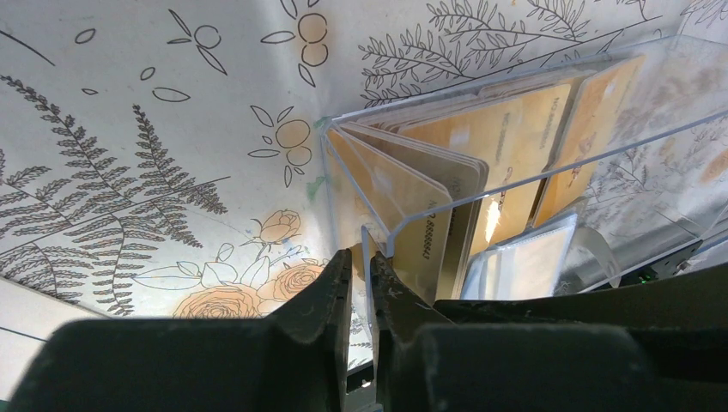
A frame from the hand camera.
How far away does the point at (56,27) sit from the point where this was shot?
9.1 cm
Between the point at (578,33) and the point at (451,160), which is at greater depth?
the point at (578,33)
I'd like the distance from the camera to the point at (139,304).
15.4 cm
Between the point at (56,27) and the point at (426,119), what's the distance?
10.9 cm
